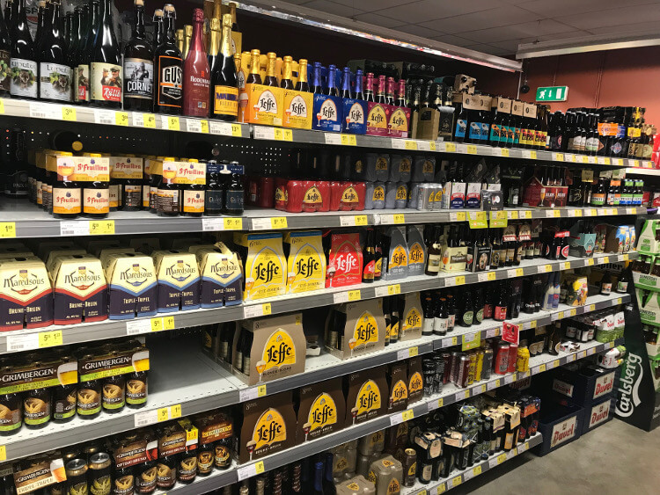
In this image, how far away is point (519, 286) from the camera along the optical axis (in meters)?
3.63

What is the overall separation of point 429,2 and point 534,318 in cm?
307

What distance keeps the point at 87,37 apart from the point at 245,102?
2.12ft

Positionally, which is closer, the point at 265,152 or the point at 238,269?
the point at 238,269

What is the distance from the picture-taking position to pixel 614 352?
4.44m

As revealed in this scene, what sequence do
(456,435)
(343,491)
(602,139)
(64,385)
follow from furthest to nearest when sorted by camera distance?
(602,139) → (456,435) → (343,491) → (64,385)

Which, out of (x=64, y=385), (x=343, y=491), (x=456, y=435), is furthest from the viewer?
(x=456, y=435)

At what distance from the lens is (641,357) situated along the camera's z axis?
447 centimetres

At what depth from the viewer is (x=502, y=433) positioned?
139 inches

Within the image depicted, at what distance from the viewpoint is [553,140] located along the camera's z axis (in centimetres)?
373

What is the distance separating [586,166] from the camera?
14.8 ft

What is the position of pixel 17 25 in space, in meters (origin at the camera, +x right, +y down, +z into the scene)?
(-1.15, -0.82, 1.82)

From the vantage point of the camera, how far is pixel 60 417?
1851 millimetres

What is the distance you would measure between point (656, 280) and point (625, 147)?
125 cm

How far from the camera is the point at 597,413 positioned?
4.40 m

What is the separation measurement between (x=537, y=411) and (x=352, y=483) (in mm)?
1783

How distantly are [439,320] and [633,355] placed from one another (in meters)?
2.58

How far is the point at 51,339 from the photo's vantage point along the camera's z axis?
1.71 meters

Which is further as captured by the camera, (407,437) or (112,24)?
(407,437)

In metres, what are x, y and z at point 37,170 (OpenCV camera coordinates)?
(-1.24, -0.33, 2.10)

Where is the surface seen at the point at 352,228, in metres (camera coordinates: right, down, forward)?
(0.12, -0.11, 2.74)

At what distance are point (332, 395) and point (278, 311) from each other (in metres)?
0.66

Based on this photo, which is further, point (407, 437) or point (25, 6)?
point (407, 437)
